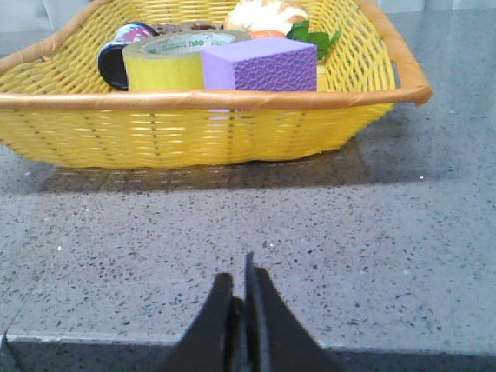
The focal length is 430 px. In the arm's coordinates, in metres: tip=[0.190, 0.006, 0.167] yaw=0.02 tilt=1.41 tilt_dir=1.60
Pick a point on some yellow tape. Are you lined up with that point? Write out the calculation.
Yellow tape: pixel (168, 65)
Spot straight below the gripper: below the picture
Gap right in the picture ≈ -0.052 m
Gap up in the picture ≈ 0.240 m
Picture right, in the arm's axes = (cos(yaw), sin(yaw)) = (cos(0.02), sin(0.02)) = (1.000, 0.020)
Picture up, in the arm's axes = (-sin(yaw), cos(yaw)) = (-0.020, 1.000)
Move = gap right × picture right + gap up × picture up = -0.052 × (1.000, 0.020) + 0.240 × (-0.020, 1.000) = (-0.057, 0.239) m
New position = tip + move = (0.190, 0.006) + (-0.057, 0.239) = (0.133, 0.245) m
Distance to move = √((-0.057)² + 0.239²) = 0.246 m
Lined up (within 0.02 m)? 0.246 ≥ 0.02, so no
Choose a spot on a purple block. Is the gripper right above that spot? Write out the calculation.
Purple block: pixel (259, 66)
Spot straight below the gripper: below the picture
Gap right in the picture ≈ 0.014 m
Gap up in the picture ≈ 0.182 m
Picture right, in the arm's axes = (cos(yaw), sin(yaw)) = (cos(0.02), sin(0.02)) = (1.000, 0.020)
Picture up, in the arm's axes = (-sin(yaw), cos(yaw)) = (-0.020, 1.000)
Move = gap right × picture right + gap up × picture up = 0.014 × (1.000, 0.020) + 0.182 × (-0.020, 1.000) = (0.010, 0.182) m
New position = tip + move = (0.190, 0.006) + (0.010, 0.182) = (0.200, 0.188) m
Distance to move = √(0.010² + 0.182²) = 0.182 m
Lined up (within 0.02 m)? 0.182 ≥ 0.02, so no
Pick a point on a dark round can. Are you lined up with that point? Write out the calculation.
Dark round can: pixel (114, 66)
Spot straight below the gripper: below the picture
Gap right in the picture ≈ -0.119 m
Gap up in the picture ≈ 0.329 m
Picture right, in the arm's axes = (cos(yaw), sin(yaw)) = (cos(0.02), sin(0.02)) = (1.000, 0.020)
Picture up, in the arm's axes = (-sin(yaw), cos(yaw)) = (-0.020, 1.000)
Move = gap right × picture right + gap up × picture up = -0.119 × (1.000, 0.020) + 0.329 × (-0.020, 1.000) = (-0.126, 0.327) m
New position = tip + move = (0.190, 0.006) + (-0.126, 0.327) = (0.064, 0.333) m
Distance to move = √((-0.126)² + 0.327²) = 0.350 m
Lined up (within 0.02 m)? 0.350 ≥ 0.02, so no
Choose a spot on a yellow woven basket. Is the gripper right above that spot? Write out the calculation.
Yellow woven basket: pixel (186, 131)
Spot straight below the gripper: below the picture
Gap right in the picture ≈ -0.034 m
Gap up in the picture ≈ 0.161 m
Picture right, in the arm's axes = (cos(yaw), sin(yaw)) = (cos(0.02), sin(0.02)) = (1.000, 0.020)
Picture up, in the arm's axes = (-sin(yaw), cos(yaw)) = (-0.020, 1.000)
Move = gap right × picture right + gap up × picture up = -0.034 × (1.000, 0.020) + 0.161 × (-0.020, 1.000) = (-0.037, 0.160) m
New position = tip + move = (0.190, 0.006) + (-0.037, 0.160) = (0.153, 0.166) m
Distance to move = √((-0.037)² + 0.160²) = 0.164 m
Lined up (within 0.02 m)? 0.164 ≥ 0.02, so no
